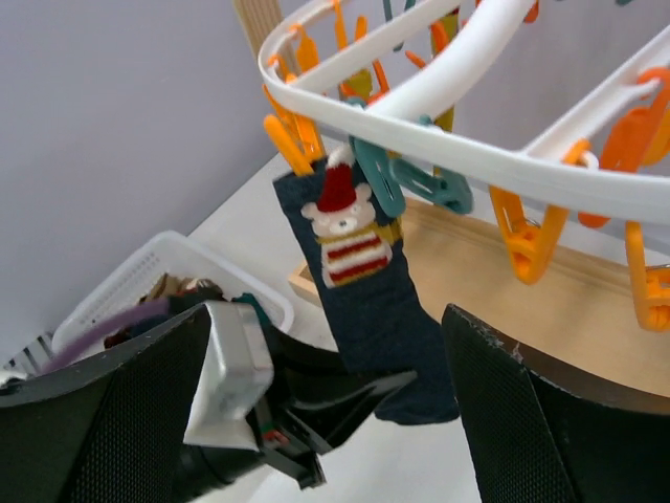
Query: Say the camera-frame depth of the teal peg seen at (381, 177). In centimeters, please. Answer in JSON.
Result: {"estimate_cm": 24.3}
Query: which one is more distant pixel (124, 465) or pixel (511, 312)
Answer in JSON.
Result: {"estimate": "pixel (511, 312)"}
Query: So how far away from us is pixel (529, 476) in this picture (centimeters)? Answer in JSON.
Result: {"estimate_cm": 8.4}
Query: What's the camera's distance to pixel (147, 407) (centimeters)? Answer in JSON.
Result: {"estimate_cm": 9.6}
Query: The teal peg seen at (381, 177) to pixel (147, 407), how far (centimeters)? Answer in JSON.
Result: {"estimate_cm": 18.3}
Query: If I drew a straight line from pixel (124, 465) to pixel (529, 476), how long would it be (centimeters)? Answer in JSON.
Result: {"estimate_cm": 8.5}
